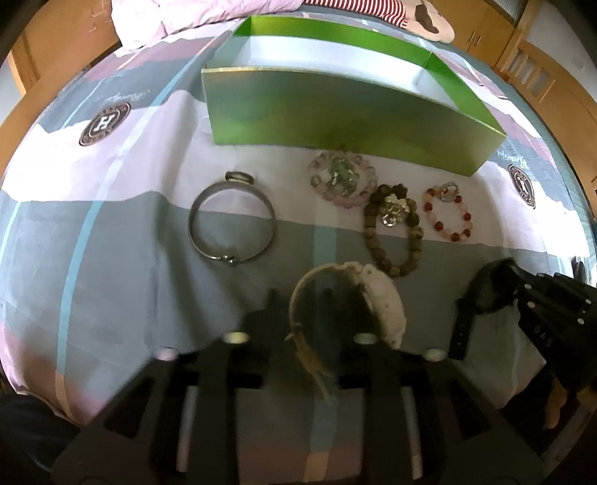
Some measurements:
Prompt: I'd like the distance from the camera to the open green box @ (335, 111).
Response: The open green box @ (335, 111) sits about 148 mm away.

Prompt: I'd like the distance from the camera to pixel (266, 284).
Response: Pixel (266, 284) sits about 135 mm away.

Prompt: I'd like the distance from the camera to pixel (206, 150).
Response: Pixel (206, 150) sits about 172 mm away.

Prompt: I'd like the distance from the camera to pixel (344, 372).
Response: Pixel (344, 372) sits about 66 mm away.

